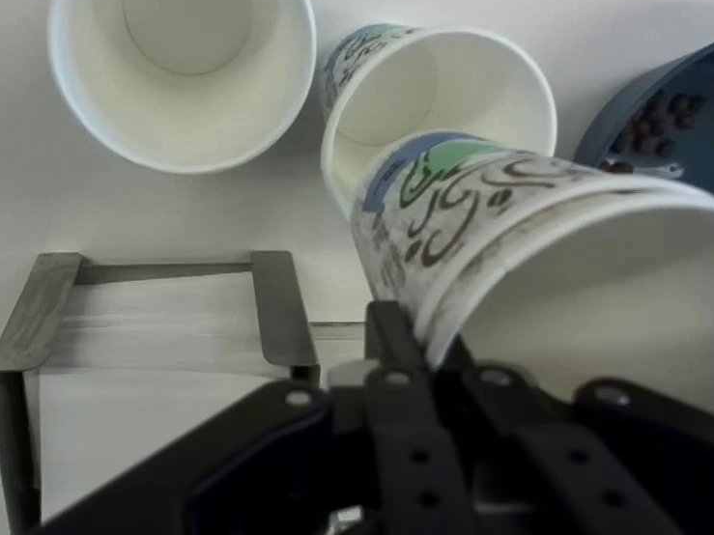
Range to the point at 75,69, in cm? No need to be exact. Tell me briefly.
The z-distance from the camera to the point at 75,69 is 24 cm.
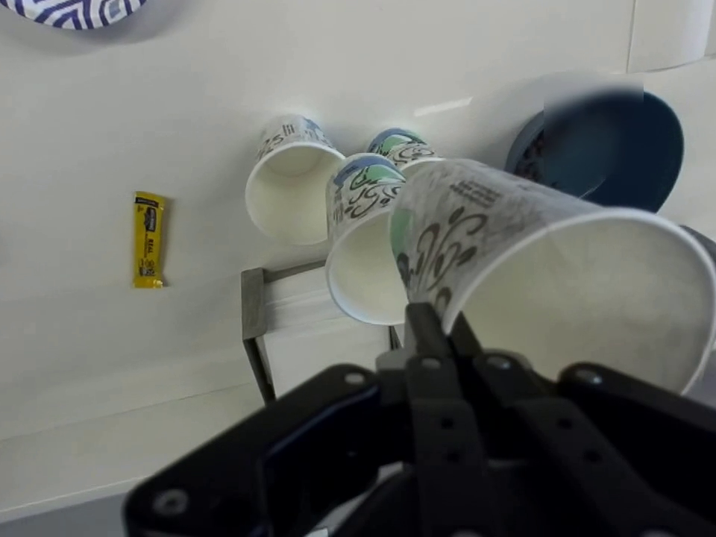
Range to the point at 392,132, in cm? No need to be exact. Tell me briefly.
The z-distance from the camera to the point at 392,132 is 50 cm.
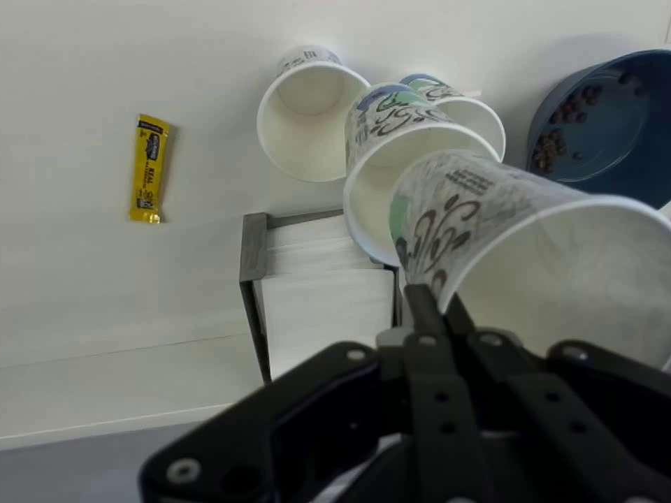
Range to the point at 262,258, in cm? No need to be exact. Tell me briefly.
The z-distance from the camera to the point at 262,258 is 46 cm.
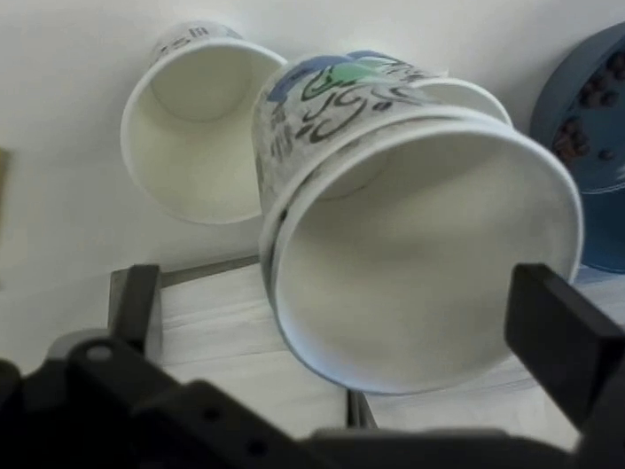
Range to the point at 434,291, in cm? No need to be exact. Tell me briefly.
The z-distance from the camera to the point at 434,291 is 23 cm.
